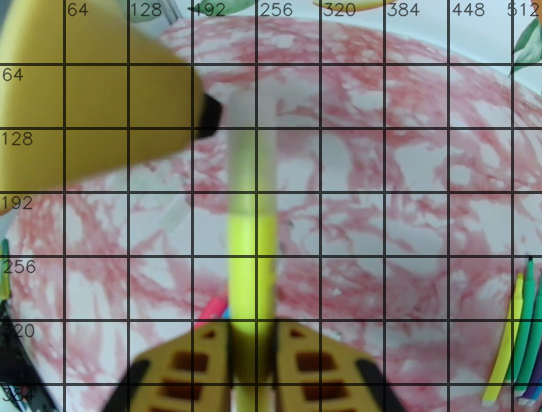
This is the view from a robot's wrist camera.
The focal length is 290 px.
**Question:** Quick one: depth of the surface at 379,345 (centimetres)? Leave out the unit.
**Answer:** 18.1

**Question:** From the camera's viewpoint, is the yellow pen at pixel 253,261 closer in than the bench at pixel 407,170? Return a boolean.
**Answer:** True

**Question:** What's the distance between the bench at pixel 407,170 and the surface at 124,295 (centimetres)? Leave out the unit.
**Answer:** 31.1

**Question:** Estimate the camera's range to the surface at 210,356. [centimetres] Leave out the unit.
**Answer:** 6.6

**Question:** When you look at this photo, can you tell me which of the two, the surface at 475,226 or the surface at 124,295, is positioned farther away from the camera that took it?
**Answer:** surface at 124,295

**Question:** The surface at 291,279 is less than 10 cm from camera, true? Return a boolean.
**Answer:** False

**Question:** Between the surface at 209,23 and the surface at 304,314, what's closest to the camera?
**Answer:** surface at 304,314

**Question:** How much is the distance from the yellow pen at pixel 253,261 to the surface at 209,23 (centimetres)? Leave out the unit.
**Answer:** 57.2

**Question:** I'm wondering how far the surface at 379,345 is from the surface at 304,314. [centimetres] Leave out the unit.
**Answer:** 6.8

